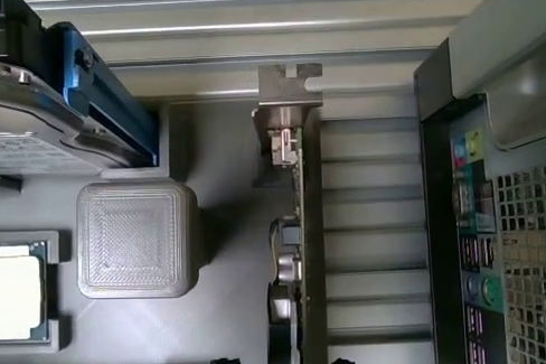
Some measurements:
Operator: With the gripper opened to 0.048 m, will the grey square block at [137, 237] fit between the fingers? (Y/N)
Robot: Y
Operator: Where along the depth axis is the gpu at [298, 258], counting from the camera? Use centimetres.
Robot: Roughly 17.0 cm.
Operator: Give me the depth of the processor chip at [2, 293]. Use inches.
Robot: It's about 9.1 in away.
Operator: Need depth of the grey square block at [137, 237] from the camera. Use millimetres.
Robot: It's 106 mm away.
